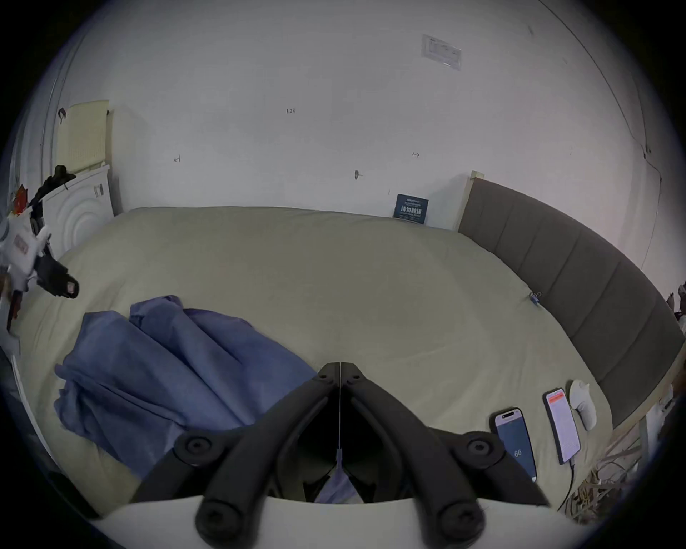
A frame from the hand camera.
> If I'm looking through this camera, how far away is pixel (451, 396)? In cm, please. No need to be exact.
About 24 cm.
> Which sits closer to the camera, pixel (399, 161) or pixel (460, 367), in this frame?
Pixel (460, 367).
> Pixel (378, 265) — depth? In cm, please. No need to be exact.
About 53 cm.
